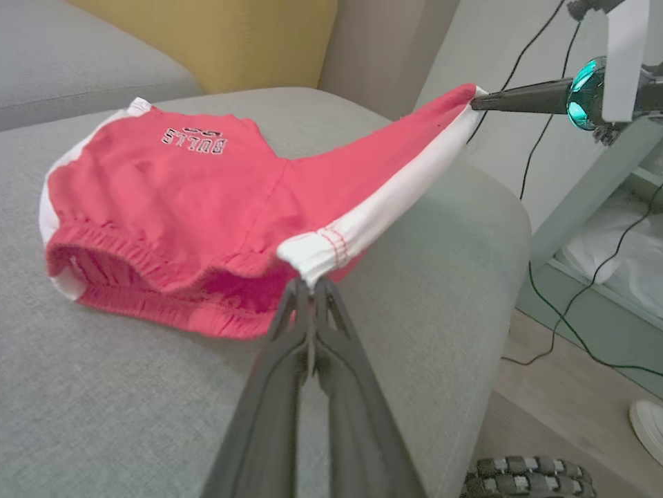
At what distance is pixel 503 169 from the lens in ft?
3.365

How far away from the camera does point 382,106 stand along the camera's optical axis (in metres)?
0.870

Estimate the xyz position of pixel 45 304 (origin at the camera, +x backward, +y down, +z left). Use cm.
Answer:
(-17.7, 3.1, 16.2)

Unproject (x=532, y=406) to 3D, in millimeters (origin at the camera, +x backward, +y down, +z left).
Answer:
(-665, 312, -399)

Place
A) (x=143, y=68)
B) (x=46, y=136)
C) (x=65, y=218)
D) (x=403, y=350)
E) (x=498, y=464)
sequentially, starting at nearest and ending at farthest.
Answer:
1. (x=65, y=218)
2. (x=403, y=350)
3. (x=46, y=136)
4. (x=498, y=464)
5. (x=143, y=68)

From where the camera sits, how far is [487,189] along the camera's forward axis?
48.2 centimetres

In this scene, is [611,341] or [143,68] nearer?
[143,68]

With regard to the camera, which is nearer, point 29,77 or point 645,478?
point 29,77

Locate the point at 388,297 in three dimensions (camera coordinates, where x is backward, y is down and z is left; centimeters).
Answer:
(-27.7, 4.0, -4.7)

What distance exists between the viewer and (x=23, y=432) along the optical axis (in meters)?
0.135

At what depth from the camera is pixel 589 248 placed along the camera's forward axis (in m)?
0.777

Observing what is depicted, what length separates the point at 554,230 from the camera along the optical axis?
2.654 feet

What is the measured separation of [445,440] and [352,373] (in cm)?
19.3

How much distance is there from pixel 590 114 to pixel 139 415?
1.244ft

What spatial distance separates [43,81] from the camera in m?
0.443

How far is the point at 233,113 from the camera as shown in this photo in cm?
44.4

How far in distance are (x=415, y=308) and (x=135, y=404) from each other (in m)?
0.212

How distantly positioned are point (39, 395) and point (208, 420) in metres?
0.081

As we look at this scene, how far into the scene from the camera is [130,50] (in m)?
0.586

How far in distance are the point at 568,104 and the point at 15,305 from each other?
41.8cm

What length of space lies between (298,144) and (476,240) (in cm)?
23.9

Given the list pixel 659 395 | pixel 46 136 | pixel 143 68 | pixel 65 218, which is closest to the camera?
pixel 65 218

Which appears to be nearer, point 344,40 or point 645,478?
point 645,478
